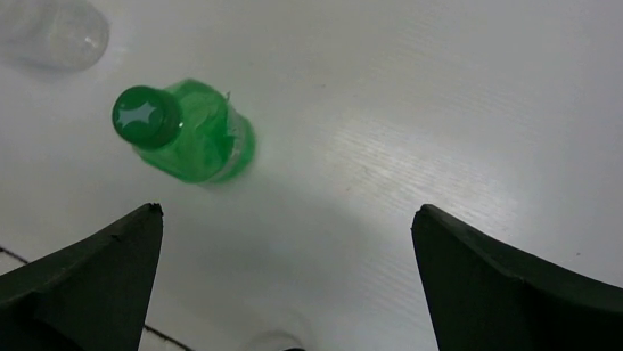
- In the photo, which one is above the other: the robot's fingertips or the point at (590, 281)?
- the robot's fingertips
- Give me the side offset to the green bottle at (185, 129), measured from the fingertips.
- left by 5.4 centimeters
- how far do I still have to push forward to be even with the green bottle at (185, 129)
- 8.1 centimeters
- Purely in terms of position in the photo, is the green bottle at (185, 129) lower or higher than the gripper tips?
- higher
